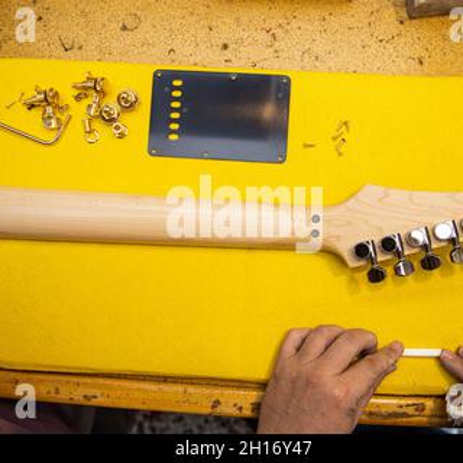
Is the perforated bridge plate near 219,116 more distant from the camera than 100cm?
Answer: No.
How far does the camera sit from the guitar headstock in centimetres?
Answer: 67.2cm.
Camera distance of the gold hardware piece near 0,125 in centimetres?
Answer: 72.2cm.
